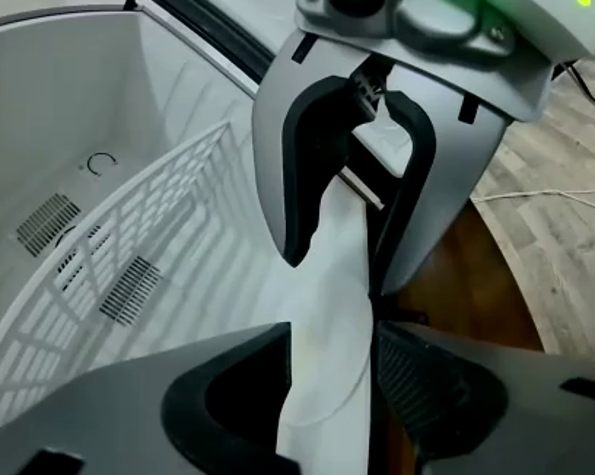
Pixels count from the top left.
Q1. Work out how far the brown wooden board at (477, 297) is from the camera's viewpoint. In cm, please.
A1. Its depth is about 16.2 centimetres.

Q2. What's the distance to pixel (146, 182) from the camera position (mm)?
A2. Around 169 millimetres.

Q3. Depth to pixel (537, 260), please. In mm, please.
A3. Maybe 610 millimetres.

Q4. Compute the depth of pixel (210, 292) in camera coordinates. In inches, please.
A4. I'd estimate 12.8 inches.

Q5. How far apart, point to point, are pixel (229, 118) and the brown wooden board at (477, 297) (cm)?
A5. 34.3 centimetres or so.

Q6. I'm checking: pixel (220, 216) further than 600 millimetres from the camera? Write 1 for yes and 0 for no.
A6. 0

